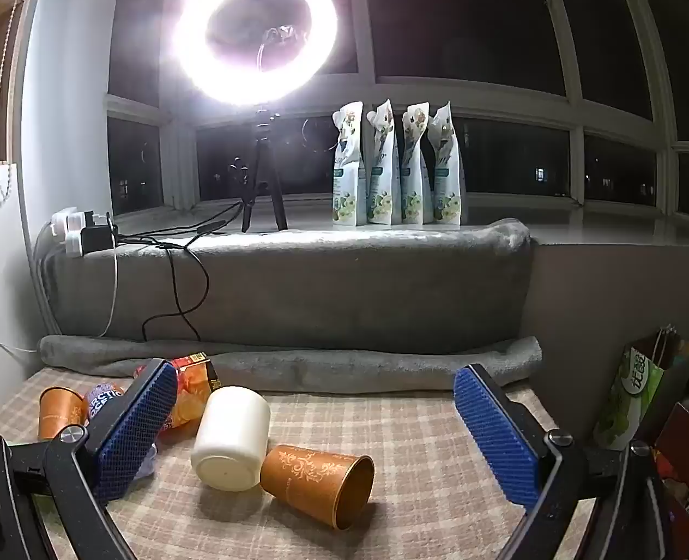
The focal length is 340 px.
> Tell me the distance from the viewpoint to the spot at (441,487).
~27 cm.
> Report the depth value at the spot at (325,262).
~43 cm.
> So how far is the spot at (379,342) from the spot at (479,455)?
~21 cm.
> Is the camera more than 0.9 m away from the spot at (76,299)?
No.
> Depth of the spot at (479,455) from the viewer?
~31 cm.
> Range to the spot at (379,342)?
~47 cm.
